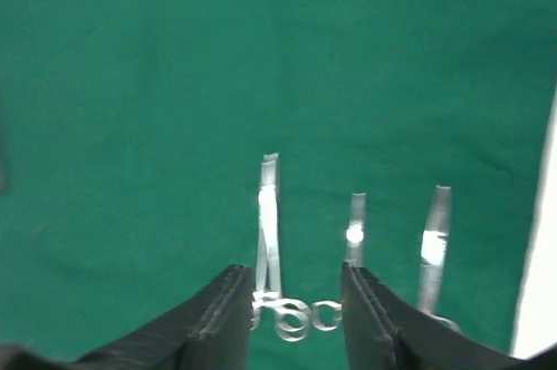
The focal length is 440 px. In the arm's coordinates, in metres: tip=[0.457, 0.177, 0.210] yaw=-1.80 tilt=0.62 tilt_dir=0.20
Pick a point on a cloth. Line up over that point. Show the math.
Cloth: pixel (394, 71)
Spot straight below the gripper: (367, 160)
Offset right in the image ≈ 0.016 m
Offset up in the image ≈ 0.064 m
Image right, in the arm's axes = (cos(yaw), sin(yaw)) = (cos(-1.80), sin(-1.80)) = (-0.227, -0.974)
Image up, in the arm's axes = (-sin(yaw), cos(yaw)) = (0.974, -0.227)
Move = offset right × image right + offset up × image up = 0.016 × (-0.227, -0.974) + 0.064 × (0.974, -0.227) = (0.059, -0.030) m
New position = tip + move = (0.457, 0.177) + (0.059, -0.030) = (0.516, 0.147) m
Length of the move = √(0.059² + (-0.030)²) = 0.066 m
Lined up before the move (within 0.02 m)? 0.066 ≥ 0.02, so no
